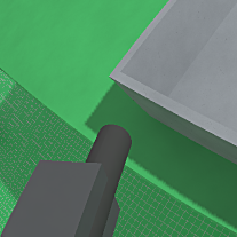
Has pixel [195, 158] got more than 500 mm of space between it and the camera?
Options: Yes | No

No

Can you tell how far pixel [10, 0] is from the camera?
Options: 374 mm | 659 mm

659 mm

How much more distant from the viewpoint is pixel [142, 185] than pixel [89, 22]?
Options: 1043 mm | 591 mm | 190 mm | 335 mm

591 mm

